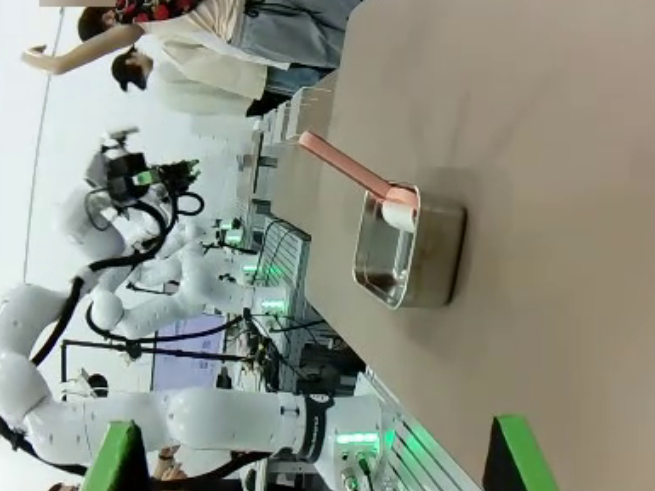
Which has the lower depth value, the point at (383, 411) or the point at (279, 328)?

The nearer one is the point at (383, 411).

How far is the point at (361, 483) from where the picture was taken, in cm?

Approximately 105.5 centimeters.

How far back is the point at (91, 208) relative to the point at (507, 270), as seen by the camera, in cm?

The point at (91, 208) is 67.2 centimeters farther back.

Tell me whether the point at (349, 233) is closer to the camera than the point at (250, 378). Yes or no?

Yes

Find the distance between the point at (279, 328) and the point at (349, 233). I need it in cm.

~121.9 centimeters

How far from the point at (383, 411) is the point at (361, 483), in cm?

Straight line: 13.7 centimeters.

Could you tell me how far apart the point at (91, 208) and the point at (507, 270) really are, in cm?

I'd say 92.8 centimeters.

